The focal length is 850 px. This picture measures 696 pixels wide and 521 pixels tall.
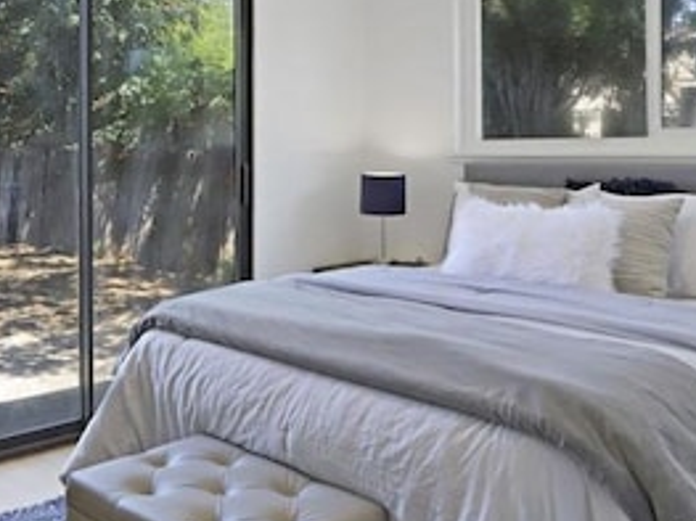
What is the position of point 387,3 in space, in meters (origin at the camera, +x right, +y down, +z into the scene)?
(0.21, -1.43, 4.71)

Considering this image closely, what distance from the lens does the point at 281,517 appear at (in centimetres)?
192

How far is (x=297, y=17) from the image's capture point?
14.3ft

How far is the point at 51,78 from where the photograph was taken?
3.29 meters

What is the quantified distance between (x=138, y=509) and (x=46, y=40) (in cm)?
212

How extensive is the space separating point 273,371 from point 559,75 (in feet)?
8.49

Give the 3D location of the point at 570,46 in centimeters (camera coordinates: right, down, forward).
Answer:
(103, -104, 424)

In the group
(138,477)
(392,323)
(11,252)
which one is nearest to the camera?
(138,477)

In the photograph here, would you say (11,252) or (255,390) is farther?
(11,252)

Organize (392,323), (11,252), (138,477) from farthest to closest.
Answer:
(11,252) → (392,323) → (138,477)

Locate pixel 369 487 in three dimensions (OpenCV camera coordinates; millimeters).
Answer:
(32, 513, 2046)

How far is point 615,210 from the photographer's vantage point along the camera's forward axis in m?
3.48

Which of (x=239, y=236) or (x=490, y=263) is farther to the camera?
(x=239, y=236)

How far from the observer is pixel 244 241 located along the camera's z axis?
4233mm

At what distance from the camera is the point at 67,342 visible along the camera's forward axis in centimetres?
352

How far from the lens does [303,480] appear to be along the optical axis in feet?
6.93

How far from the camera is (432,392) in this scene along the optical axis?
2049mm

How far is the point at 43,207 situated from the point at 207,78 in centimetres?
113

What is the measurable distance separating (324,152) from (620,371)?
270 centimetres

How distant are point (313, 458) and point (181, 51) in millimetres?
2371

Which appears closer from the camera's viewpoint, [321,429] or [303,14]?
[321,429]

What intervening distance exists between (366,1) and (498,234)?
1875 mm

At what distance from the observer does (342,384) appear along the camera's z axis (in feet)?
7.24
